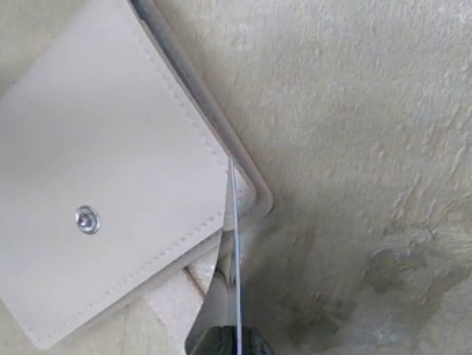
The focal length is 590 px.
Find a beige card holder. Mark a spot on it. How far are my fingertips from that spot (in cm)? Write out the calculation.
Where the fingertips would meet: pixel (238, 346), depth ~ 14.8 cm
Beige card holder: pixel (108, 138), depth ~ 17.0 cm
Forward = object depth - fingertip depth = 17.0 - 14.8 = 2.2 cm
Right of the fingertips ~ -3.7 cm
Down from the fingertips ~ -5.6 cm
Distance = sqrt(forward**2 + right**2 + down**2) = sqrt(2.2**2 + (-3.7)**2 + (-5.6)**2) = 7.1 cm
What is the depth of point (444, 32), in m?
0.140
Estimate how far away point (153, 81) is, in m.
0.159
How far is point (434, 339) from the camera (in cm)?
16.2
